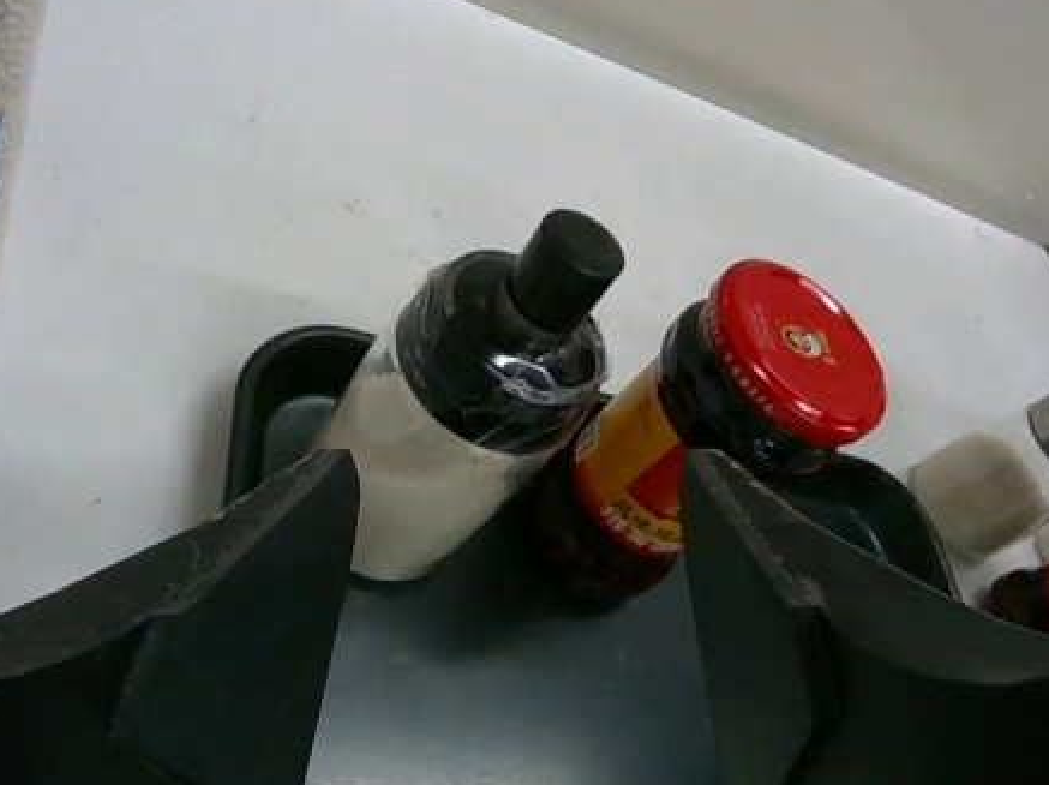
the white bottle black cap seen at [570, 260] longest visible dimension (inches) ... 1.2
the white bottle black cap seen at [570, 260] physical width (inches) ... 0.9
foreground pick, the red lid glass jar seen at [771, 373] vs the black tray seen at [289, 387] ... red lid glass jar
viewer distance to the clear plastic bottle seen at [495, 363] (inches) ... 9.7
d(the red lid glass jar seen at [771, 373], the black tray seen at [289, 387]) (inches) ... 6.8
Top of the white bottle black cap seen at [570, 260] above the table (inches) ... 5.7
